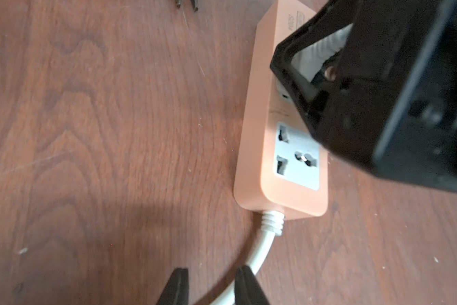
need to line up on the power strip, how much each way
The sideways and vertical offset from the gripper's axis to the power strip is 3.6 cm right and 1.6 cm up.
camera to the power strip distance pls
The depth of the power strip is 12.5 cm.
